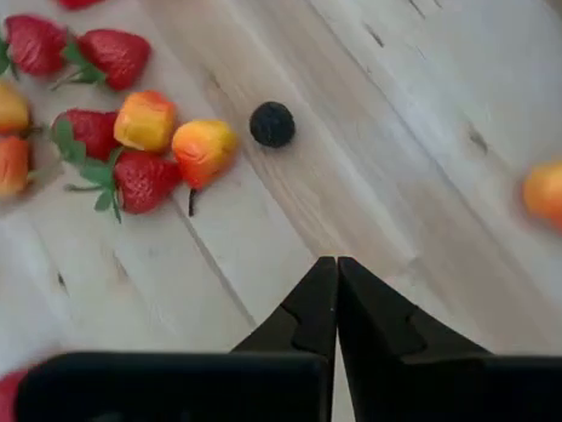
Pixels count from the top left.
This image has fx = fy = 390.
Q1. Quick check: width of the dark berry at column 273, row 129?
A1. Probably around 0.022 m.

